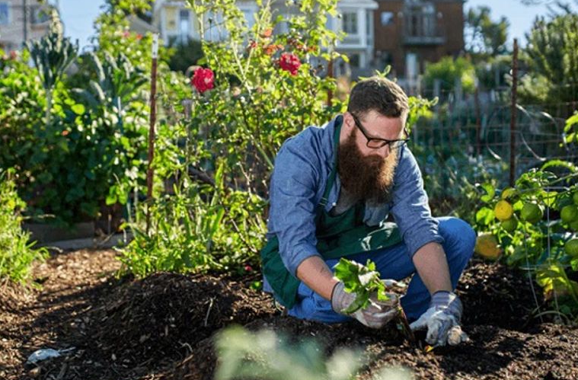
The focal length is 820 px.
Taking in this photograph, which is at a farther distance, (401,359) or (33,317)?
(33,317)

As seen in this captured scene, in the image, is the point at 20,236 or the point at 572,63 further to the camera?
the point at 572,63

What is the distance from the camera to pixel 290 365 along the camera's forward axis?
2.29 metres

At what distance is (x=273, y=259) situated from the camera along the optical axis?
3294 mm

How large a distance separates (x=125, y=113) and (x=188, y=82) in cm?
191

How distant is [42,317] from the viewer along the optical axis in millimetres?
4334

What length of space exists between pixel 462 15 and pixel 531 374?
4392 cm

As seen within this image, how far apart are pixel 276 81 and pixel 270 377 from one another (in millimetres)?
2654

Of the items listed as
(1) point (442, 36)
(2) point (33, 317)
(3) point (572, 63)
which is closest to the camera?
(2) point (33, 317)

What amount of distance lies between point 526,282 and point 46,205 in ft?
13.3

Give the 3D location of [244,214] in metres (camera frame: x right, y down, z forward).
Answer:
(-0.25, 0.14, 4.57)

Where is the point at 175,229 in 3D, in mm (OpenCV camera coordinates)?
(-668, 233, 4831)

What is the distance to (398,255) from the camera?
3394mm

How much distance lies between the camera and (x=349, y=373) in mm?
2238

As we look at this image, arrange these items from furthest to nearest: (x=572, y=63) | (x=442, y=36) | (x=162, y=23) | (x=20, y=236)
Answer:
(x=442, y=36) → (x=162, y=23) → (x=572, y=63) → (x=20, y=236)

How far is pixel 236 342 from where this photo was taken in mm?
2340

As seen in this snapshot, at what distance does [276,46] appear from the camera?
471cm

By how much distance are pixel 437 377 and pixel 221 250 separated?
2.65 metres

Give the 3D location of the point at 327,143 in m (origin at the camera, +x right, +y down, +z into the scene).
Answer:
(0.15, -0.18, 3.12)

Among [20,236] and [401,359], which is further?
[20,236]

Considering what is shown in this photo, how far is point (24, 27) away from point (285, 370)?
21.4m

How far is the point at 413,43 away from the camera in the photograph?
42.3m

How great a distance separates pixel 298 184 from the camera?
3020 millimetres
